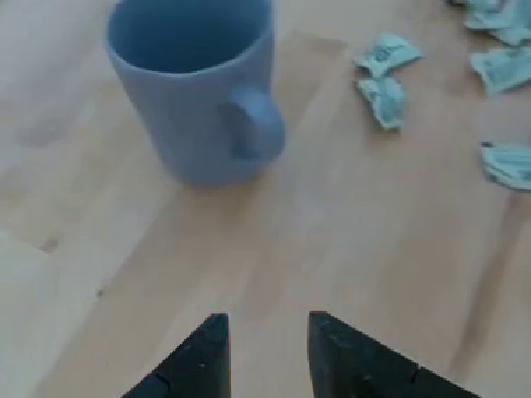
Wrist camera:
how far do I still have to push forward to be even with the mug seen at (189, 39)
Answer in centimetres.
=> approximately 20.3cm
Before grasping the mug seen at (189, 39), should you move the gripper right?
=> no
